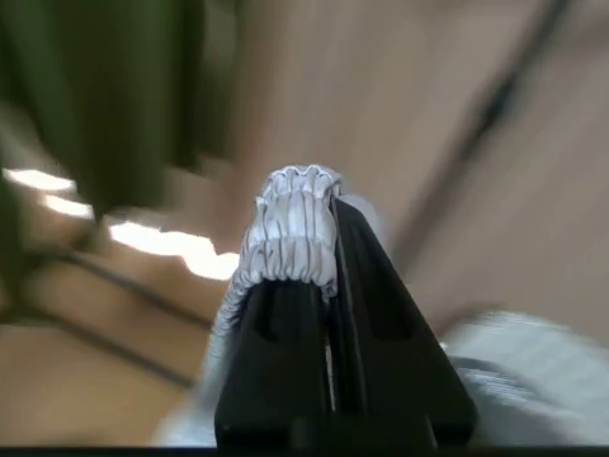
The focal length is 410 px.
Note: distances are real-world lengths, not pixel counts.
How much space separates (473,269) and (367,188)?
0.967 ft

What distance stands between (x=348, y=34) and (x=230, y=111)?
9.75 inches

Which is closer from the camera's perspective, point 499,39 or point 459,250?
point 499,39

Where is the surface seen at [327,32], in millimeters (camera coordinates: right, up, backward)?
(35, 293, -616)

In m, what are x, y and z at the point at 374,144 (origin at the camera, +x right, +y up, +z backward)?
(0.123, 0.148, -0.730)

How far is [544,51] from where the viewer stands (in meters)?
0.58

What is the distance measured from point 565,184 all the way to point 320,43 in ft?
1.54

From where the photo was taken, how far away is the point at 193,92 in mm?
729

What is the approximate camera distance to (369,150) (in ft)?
2.42

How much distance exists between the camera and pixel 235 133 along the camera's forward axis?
2.537ft

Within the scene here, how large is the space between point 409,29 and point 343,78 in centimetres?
11.8

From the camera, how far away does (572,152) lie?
26.26 inches

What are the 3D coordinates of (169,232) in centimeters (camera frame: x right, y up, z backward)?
(-34.2, -1.1, -103.4)

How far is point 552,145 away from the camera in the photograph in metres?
0.67

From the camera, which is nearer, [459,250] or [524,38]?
[524,38]

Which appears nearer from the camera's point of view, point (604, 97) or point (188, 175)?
point (604, 97)

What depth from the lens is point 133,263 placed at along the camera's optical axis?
998 millimetres

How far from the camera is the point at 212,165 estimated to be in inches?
32.93

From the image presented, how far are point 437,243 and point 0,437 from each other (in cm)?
90.5

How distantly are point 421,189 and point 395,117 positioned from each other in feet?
0.51

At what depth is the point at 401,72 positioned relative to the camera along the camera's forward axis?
637 mm
